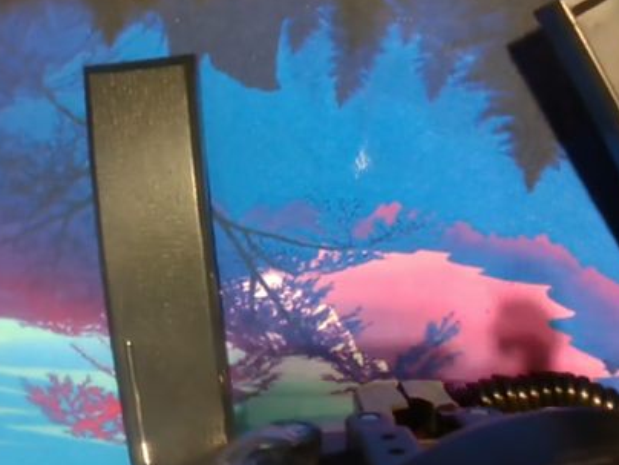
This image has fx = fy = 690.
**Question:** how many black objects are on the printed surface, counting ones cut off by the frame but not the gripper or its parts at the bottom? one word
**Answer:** Two

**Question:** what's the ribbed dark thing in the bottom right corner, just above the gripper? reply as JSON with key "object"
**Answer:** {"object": "coiled cable"}

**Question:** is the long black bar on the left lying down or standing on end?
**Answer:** It's lying down on the printed surface.

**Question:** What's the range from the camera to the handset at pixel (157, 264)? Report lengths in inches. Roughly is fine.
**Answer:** 11

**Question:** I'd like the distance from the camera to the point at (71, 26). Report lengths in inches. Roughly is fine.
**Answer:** 12

